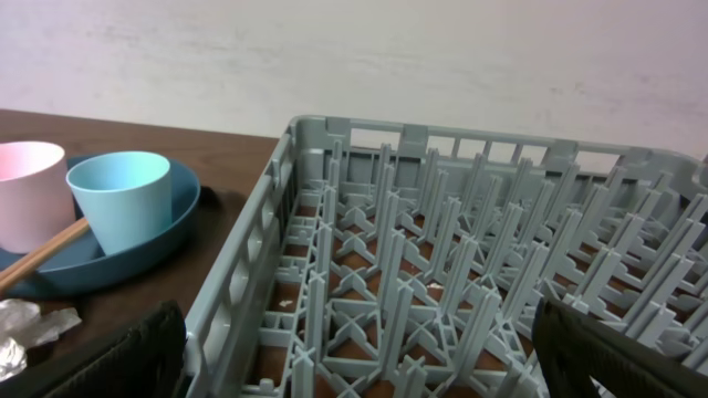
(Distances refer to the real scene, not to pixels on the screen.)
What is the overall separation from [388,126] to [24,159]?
1.189ft

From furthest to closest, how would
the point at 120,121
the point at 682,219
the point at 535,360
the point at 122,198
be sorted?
the point at 120,121, the point at 682,219, the point at 122,198, the point at 535,360

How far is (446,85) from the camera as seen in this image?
0.55 m

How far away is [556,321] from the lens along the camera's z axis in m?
0.09

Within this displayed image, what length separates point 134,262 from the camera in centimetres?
29.1

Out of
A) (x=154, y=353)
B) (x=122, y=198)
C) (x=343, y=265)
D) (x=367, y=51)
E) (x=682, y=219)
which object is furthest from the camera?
(x=367, y=51)

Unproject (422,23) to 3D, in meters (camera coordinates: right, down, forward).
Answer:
(0.101, -0.247, 0.508)

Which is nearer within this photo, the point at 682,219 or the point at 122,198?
the point at 122,198

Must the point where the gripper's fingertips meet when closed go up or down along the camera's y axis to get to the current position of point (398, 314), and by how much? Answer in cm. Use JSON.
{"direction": "down", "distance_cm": 3.9}

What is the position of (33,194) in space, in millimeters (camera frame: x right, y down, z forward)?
(-257, -3, 288)

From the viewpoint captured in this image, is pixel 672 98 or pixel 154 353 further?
pixel 672 98

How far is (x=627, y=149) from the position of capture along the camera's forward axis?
0.43m

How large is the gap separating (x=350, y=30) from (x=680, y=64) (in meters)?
0.48

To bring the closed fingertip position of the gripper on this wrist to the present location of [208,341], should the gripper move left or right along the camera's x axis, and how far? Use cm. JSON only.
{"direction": "left", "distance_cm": 7.7}

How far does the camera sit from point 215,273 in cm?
19.6

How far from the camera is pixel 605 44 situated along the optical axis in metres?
0.51

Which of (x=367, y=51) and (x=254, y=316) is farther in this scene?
(x=367, y=51)

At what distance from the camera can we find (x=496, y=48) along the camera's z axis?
517 millimetres

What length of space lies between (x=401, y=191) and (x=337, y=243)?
121 millimetres

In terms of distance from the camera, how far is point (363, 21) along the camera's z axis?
20.16 inches

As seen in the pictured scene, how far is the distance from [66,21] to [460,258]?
2.153ft

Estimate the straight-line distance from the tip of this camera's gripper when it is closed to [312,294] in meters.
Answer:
0.15

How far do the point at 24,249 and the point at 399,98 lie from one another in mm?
485

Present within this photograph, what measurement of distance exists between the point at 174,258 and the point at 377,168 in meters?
0.25

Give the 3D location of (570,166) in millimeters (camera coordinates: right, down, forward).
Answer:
(268, -38, 435)

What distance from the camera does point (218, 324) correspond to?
0.671 feet

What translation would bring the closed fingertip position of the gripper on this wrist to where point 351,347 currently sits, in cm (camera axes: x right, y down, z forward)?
(0.1, 7.8, 17.3)
